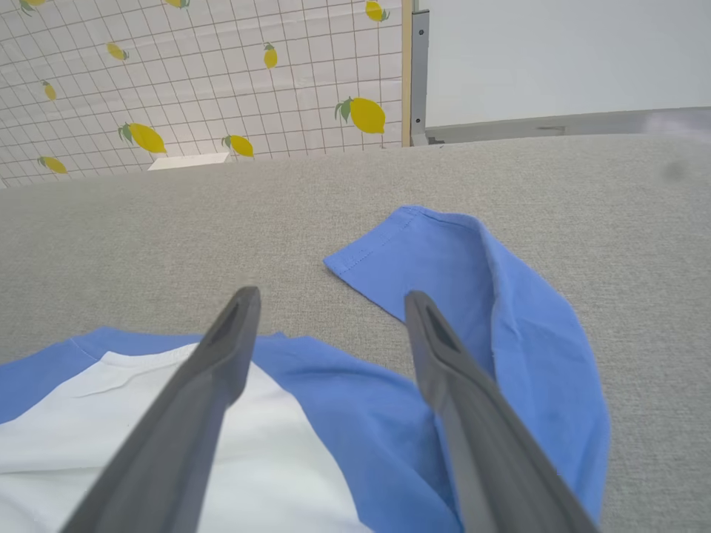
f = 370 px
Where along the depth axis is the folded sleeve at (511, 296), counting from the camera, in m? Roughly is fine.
The depth is 0.23 meters.
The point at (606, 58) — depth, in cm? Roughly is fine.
94 centimeters, roughly.
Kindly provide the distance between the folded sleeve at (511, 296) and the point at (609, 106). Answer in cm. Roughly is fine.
Around 108 centimeters.
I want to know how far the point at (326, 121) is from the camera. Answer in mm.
Roughly 889 millimeters from the viewpoint.
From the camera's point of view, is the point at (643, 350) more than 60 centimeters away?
No.
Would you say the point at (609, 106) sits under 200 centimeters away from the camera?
Yes.
